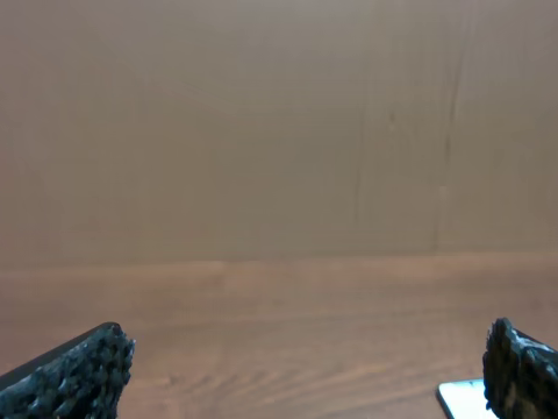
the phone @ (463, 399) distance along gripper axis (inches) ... 7.0
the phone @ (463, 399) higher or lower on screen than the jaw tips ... lower
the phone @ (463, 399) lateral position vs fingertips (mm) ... right 148
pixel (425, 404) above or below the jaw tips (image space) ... below
